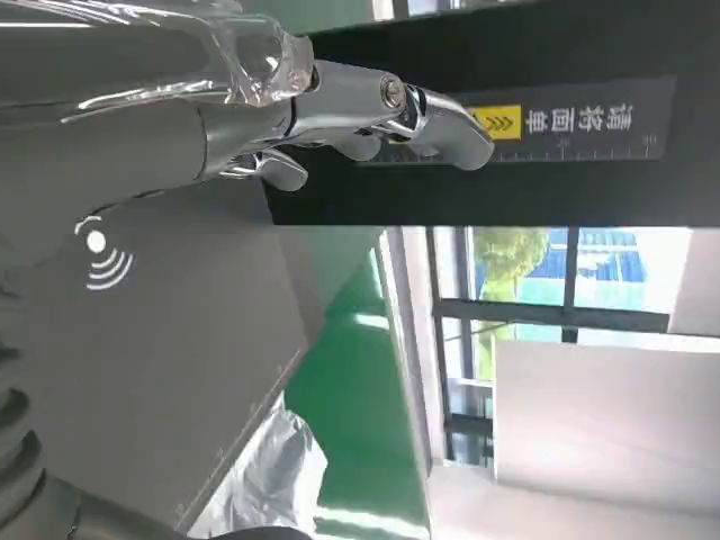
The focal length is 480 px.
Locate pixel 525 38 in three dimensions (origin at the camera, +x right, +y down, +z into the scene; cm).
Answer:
(9.4, -13.0, 26.9)

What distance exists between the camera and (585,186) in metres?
0.290

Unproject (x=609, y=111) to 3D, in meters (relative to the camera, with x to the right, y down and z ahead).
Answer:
(0.140, -0.089, 0.267)

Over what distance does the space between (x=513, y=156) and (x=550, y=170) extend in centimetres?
2.4

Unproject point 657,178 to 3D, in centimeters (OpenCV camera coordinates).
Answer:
(17.1, -5.3, 27.2)

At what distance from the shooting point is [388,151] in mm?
330

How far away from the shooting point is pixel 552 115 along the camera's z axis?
280 millimetres

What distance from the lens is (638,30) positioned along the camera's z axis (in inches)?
9.64

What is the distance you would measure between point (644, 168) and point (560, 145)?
0.157 feet

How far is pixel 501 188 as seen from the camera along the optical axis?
312 mm

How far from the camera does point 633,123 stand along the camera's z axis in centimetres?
26.4

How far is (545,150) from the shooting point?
29.1 cm

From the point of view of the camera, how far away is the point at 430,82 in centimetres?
30.1

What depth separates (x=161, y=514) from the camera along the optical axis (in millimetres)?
307

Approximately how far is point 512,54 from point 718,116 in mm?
113
